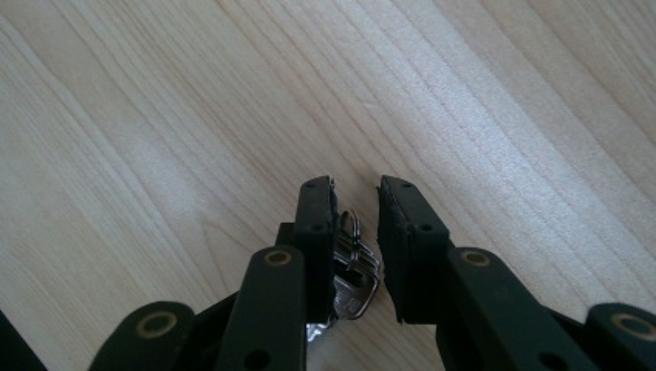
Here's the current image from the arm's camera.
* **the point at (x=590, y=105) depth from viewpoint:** 10.5 cm.
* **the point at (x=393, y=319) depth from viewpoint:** 11.9 cm.
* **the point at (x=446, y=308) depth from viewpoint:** 7.0 cm.
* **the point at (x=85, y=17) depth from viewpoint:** 12.7 cm.
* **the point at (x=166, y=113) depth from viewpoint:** 12.5 cm.
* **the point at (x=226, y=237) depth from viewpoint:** 12.6 cm.
